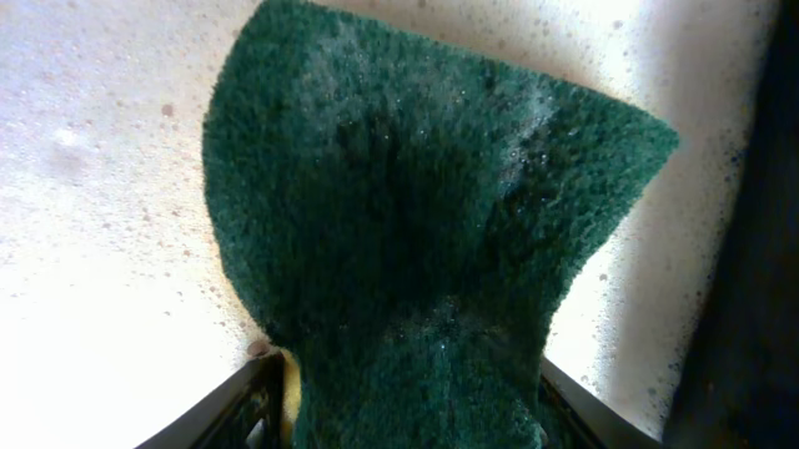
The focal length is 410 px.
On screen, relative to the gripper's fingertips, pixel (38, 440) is lower.
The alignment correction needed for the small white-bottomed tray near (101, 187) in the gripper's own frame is 2.4 in to the left and 1.7 in up.
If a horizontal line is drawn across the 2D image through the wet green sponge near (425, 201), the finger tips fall below it.
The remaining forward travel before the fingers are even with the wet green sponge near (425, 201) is 0.3 in.
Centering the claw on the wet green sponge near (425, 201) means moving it 0.2 in to the right and 1.6 in up.
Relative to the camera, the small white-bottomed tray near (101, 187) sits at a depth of 3.2 in.
